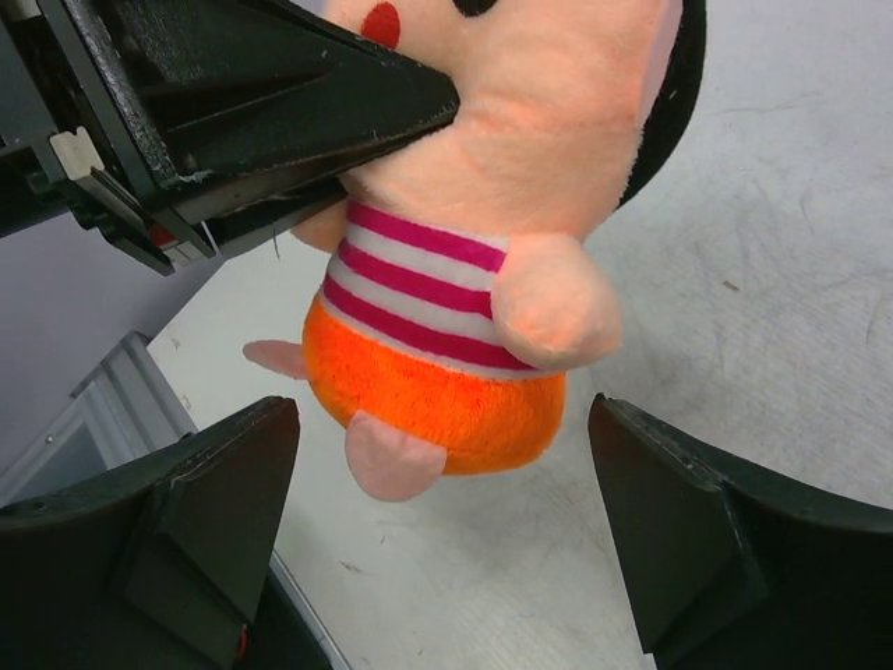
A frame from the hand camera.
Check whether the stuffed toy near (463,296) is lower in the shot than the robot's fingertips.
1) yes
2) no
2)
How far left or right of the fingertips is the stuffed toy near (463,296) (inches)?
0.3 inches to the right.
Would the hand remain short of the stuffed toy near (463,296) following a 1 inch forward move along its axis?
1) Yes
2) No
2)
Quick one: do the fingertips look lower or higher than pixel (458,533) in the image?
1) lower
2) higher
2)
